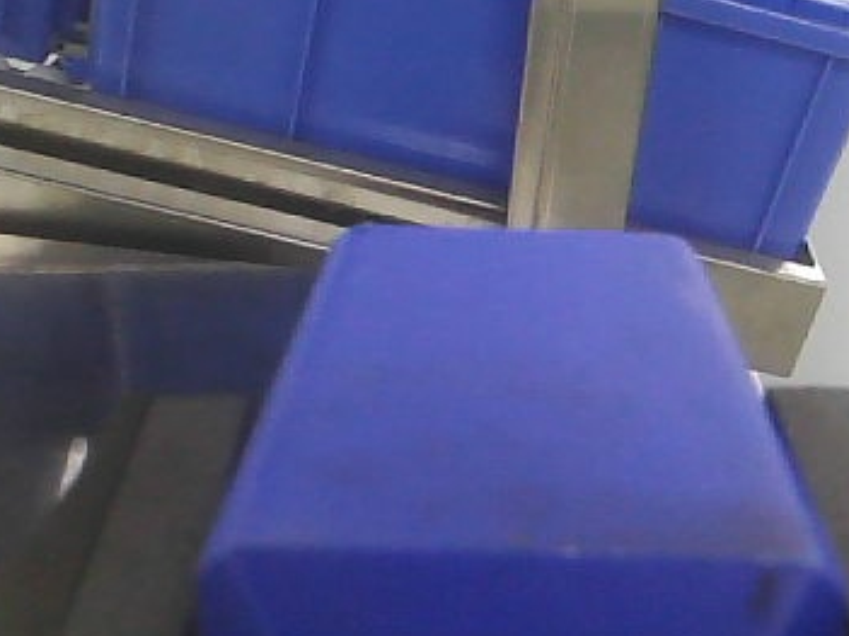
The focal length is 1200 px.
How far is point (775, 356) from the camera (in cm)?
67.5
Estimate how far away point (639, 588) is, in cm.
7.3
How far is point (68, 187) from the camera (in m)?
0.65
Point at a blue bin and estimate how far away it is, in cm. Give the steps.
Location: (516, 538)
Edge pixels: (228, 496), (804, 496)
Size in pixels = 804 - 228 = 576 px
Physical size: about 3.8 cm
Distance from the camera = focal length * physical size / size in pixels = 1200 * 3.8 / 576 = 7.9 cm
